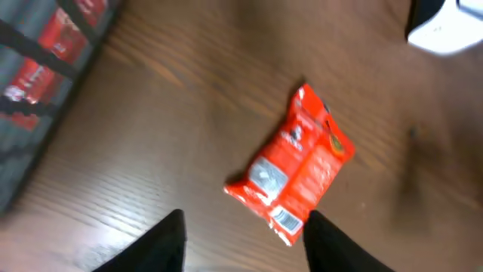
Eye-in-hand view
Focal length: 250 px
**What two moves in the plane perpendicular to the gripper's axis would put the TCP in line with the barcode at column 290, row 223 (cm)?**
5.8 cm to the right; 15.1 cm down

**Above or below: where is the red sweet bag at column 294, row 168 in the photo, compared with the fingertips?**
Above

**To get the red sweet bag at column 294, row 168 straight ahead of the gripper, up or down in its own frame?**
Down

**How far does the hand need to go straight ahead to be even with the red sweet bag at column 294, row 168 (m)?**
0.171 m

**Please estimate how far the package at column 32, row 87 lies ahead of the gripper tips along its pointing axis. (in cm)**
8.6 cm

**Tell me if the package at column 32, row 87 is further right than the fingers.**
No

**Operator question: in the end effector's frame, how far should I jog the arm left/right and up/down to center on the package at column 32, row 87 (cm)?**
13.8 cm to the left; 3.1 cm up

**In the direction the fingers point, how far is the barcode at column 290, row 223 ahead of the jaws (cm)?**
14.8 cm

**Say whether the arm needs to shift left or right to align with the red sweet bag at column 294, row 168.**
Right

